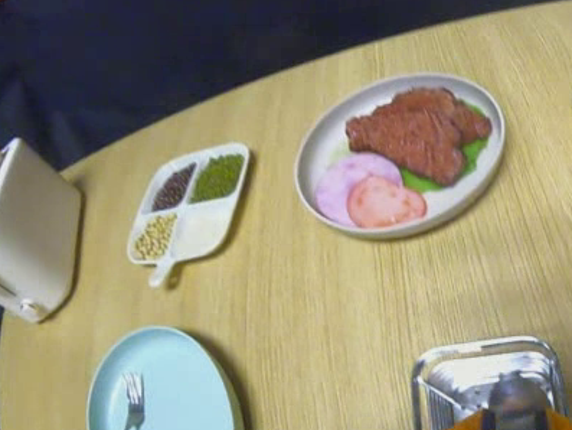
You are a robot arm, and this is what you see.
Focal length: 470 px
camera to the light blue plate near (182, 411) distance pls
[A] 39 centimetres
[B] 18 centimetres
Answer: A
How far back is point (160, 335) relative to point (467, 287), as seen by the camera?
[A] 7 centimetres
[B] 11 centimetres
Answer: B
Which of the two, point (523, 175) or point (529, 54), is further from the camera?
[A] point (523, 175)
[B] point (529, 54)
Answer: B
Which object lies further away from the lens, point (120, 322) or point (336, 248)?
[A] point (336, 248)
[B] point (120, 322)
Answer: B
